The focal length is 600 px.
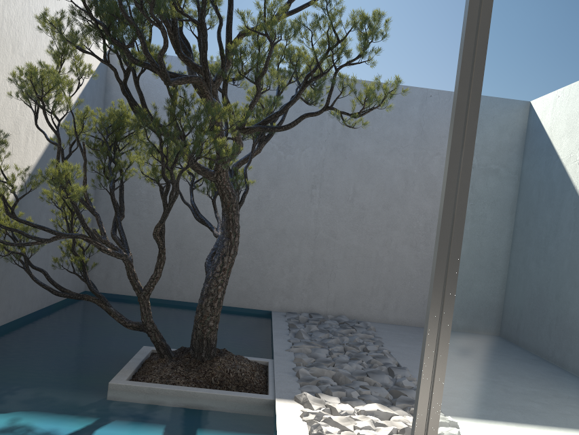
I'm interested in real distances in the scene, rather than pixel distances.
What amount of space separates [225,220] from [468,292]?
3.05 metres

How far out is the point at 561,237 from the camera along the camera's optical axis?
107 centimetres

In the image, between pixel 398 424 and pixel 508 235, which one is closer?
pixel 508 235

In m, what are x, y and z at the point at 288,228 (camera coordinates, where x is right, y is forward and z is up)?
(-0.01, 6.92, -0.13)

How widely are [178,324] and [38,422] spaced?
283 centimetres

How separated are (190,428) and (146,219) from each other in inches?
161

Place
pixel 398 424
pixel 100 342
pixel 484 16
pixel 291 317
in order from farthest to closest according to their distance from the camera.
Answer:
pixel 291 317
pixel 100 342
pixel 398 424
pixel 484 16

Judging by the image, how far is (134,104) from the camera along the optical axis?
3.58m

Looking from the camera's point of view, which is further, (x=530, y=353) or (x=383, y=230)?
(x=383, y=230)

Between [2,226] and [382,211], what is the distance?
4.55 m

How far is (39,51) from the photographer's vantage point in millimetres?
4908

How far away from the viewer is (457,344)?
106cm

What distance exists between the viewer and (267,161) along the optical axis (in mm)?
6907

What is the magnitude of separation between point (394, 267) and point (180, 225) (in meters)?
2.52

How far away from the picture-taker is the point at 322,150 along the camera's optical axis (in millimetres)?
6931

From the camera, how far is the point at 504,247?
3.50 feet

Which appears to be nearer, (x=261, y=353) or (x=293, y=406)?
(x=293, y=406)

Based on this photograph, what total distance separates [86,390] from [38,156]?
2.39m

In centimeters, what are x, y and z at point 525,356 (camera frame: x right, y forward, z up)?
(43, 107, -25)

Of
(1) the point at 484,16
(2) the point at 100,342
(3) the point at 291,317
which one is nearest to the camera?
(1) the point at 484,16

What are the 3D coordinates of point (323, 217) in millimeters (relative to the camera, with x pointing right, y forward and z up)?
(392, 6934, -6)

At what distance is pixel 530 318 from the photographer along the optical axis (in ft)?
3.51

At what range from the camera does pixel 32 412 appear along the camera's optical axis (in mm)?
3057
